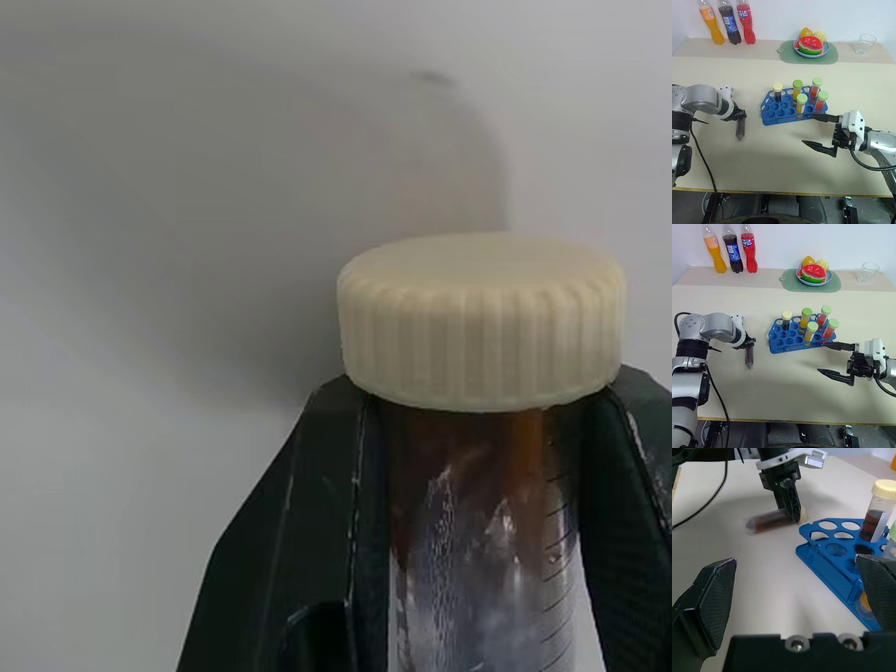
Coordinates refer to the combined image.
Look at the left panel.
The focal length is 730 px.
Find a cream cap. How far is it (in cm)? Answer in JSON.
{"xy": [480, 319], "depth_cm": 7.1}
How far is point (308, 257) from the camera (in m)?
0.095
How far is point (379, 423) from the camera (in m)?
0.082
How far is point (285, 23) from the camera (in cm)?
8.5
